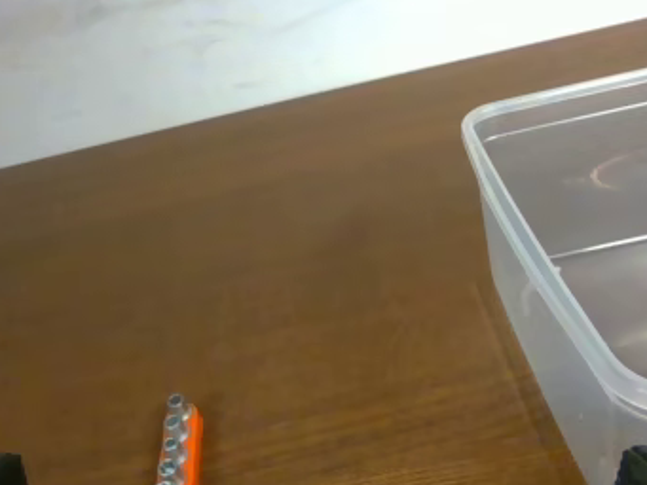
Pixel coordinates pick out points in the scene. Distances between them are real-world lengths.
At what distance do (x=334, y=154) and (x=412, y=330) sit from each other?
8.59 inches

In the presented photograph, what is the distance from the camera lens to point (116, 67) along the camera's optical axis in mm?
602

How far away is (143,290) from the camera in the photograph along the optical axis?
0.416 meters

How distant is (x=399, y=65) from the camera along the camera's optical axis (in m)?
0.615

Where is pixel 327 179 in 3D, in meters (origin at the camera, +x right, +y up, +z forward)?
(0.003, 0.049, 0.484)

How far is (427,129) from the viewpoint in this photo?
51.1 cm

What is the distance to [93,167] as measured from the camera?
595 millimetres

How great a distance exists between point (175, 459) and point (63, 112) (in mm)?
454

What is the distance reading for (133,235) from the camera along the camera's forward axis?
0.477m

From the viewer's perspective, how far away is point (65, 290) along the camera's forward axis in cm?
43.6

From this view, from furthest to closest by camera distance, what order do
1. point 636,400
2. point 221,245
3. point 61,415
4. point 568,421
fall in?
point 221,245, point 61,415, point 568,421, point 636,400

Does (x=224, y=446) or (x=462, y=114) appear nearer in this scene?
(x=224, y=446)

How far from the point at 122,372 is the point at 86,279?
0.368 feet

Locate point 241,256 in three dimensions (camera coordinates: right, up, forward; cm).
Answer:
(-5.6, -1.0, 42.3)

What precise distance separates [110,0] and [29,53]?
9.7 cm

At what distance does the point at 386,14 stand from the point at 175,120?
0.234m

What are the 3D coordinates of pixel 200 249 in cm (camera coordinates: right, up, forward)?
(-8.8, -0.5, 44.2)

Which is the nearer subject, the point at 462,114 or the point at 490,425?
the point at 490,425

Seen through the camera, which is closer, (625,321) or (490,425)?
(490,425)

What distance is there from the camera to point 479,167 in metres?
0.270

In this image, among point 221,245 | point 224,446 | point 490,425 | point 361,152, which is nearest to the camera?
point 490,425

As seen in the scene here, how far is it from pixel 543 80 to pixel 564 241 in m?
0.248

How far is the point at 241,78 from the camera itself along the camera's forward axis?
61.6 centimetres
